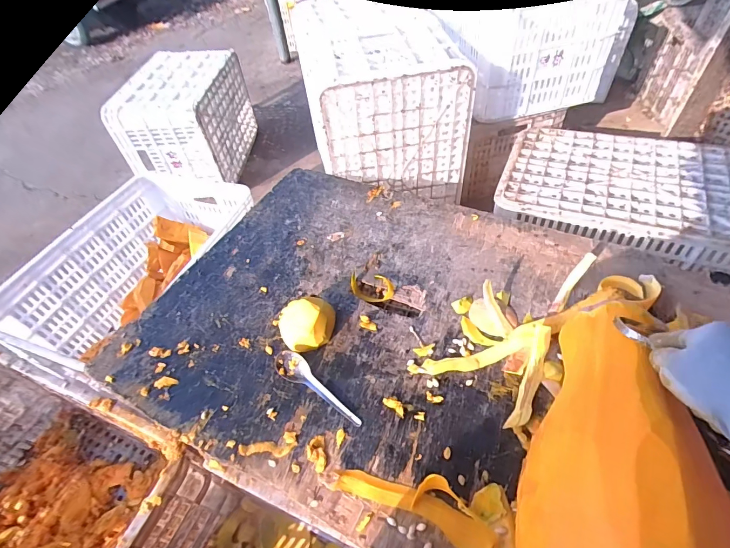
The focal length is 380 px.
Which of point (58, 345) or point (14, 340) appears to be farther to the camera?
point (58, 345)

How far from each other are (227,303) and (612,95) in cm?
171.1

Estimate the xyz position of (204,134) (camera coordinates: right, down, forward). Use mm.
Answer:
(-529, -459, 1252)

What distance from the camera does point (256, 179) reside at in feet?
4.822

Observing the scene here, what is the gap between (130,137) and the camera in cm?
123.9

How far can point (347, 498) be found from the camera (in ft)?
1.539

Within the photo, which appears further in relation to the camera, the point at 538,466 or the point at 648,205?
the point at 648,205

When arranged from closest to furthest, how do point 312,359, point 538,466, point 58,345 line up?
point 538,466, point 312,359, point 58,345

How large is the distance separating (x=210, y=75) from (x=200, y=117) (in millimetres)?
237

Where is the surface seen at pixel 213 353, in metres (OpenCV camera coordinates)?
(-0.247, 0.129, 0.616)

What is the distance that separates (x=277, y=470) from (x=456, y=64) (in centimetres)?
81.1

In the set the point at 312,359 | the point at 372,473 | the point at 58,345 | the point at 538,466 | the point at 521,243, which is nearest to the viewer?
the point at 538,466

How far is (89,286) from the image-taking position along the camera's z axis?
0.945m

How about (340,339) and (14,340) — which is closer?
(340,339)

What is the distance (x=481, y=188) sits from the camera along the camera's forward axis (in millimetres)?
1234

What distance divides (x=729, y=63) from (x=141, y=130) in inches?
68.90

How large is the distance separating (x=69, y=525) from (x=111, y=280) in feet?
1.795

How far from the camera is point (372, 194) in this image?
84.4 centimetres

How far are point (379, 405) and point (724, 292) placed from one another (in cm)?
56.2

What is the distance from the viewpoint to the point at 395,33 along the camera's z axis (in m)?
0.926

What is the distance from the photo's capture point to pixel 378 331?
617 millimetres

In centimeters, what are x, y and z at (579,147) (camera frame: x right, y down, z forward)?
(51.8, -30.5, 91.4)

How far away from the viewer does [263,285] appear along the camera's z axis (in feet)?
2.307
